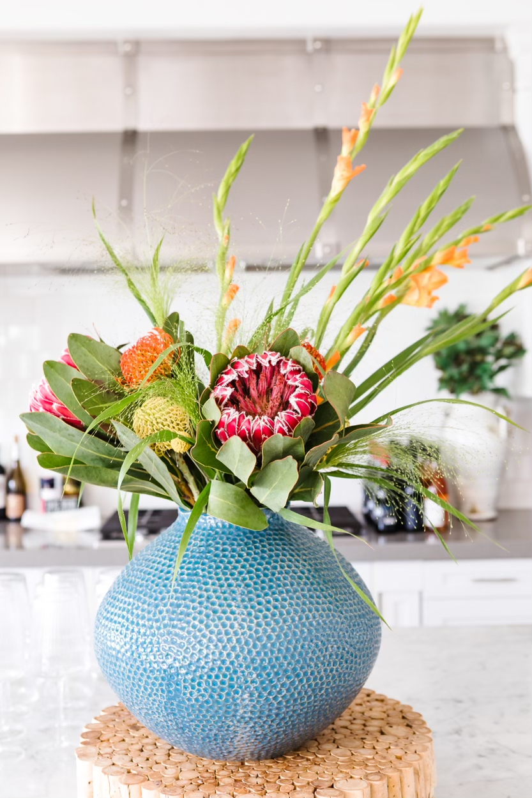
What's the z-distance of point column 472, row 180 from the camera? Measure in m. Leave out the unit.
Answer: 3.15
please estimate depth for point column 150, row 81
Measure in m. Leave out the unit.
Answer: 3.32
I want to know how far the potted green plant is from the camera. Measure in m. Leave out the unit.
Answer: 3.36
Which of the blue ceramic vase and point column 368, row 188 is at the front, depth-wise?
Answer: blue ceramic vase
